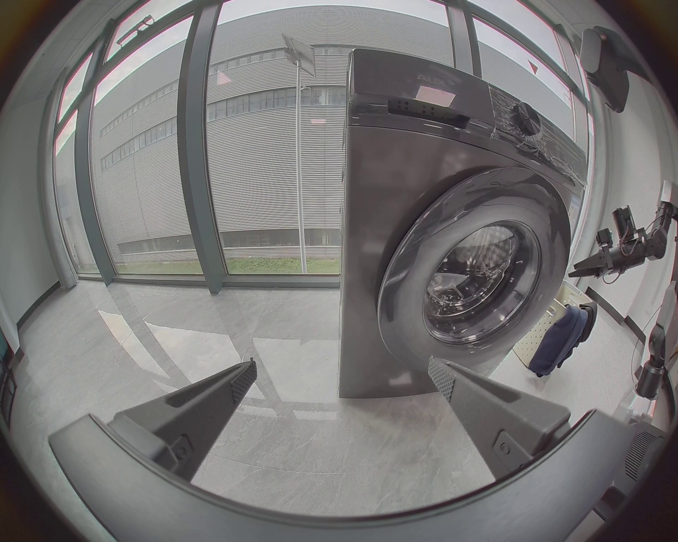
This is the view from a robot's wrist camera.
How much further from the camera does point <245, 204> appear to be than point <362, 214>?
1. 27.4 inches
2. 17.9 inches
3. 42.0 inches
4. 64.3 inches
1
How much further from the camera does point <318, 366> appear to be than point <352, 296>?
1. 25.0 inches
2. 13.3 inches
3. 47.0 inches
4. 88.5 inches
2
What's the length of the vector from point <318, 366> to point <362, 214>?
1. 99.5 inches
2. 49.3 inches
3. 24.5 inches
3
